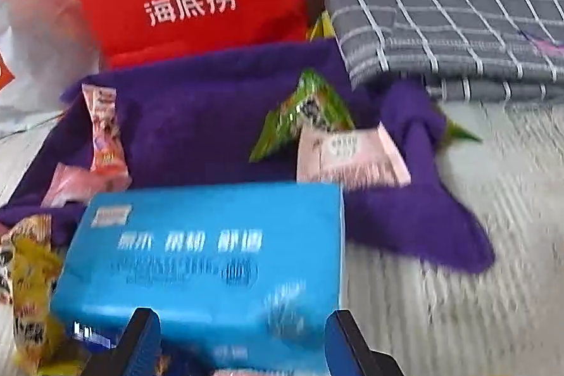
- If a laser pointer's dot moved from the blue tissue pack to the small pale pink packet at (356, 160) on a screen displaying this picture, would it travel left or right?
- Right.
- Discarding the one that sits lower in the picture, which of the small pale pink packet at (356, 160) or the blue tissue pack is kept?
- The small pale pink packet.
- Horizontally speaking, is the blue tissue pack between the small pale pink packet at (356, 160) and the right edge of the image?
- No.
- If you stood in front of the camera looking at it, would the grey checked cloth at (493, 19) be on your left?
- Yes.
